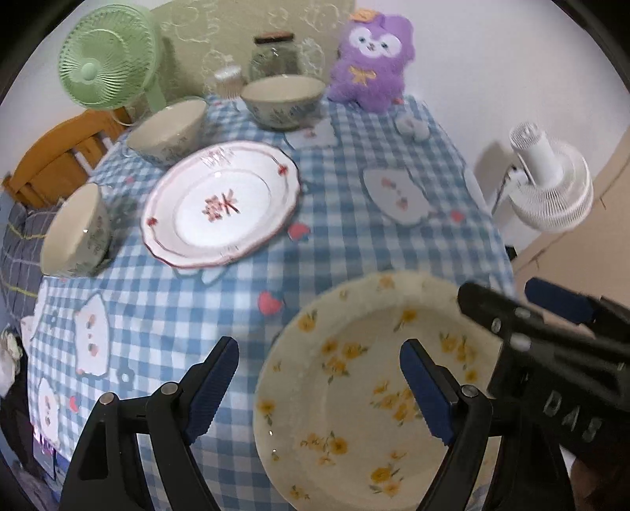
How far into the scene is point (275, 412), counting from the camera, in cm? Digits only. 13.3
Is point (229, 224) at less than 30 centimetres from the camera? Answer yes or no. yes
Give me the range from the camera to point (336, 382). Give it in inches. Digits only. 6.5
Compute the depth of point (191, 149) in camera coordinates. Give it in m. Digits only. 0.266
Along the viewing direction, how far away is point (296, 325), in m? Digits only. 0.159
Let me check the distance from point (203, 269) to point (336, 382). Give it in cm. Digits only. 16.1
